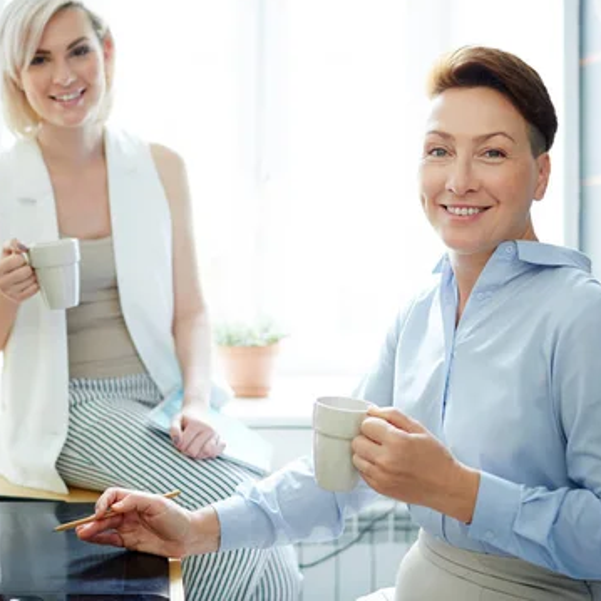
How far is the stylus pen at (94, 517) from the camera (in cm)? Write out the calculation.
Opposite edges: (54, 530), (181, 492)
True size parallel to the image plane ≈ 16.6 cm
Size in pixels = √((181 − 54)² + (530 − 492)²) = 133 px
Focal length ≈ 820 px
Distance from the camera = focal length × true size / size in pixels = 820 × 16.6 / 133 = 102.3 cm
